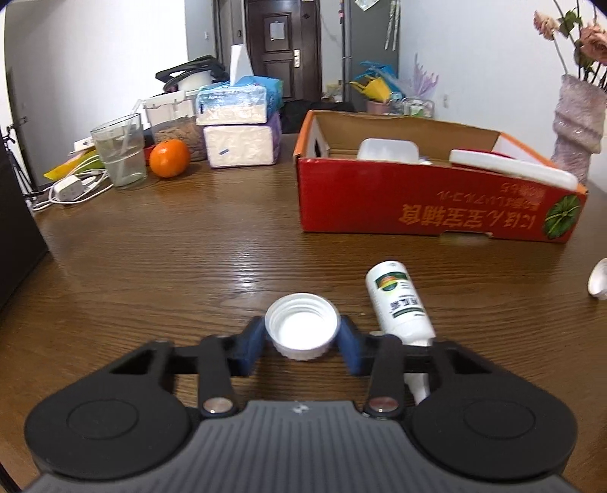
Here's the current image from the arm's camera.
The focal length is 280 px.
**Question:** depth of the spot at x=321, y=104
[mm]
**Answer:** 1553 millimetres.

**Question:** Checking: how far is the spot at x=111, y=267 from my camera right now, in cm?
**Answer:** 22.6 centimetres.

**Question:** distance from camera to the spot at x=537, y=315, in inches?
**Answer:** 6.3 inches.

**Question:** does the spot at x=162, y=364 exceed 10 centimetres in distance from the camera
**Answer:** No.

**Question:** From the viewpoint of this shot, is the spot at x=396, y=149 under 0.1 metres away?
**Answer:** No.

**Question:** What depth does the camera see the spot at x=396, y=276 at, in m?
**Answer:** 0.167 metres.

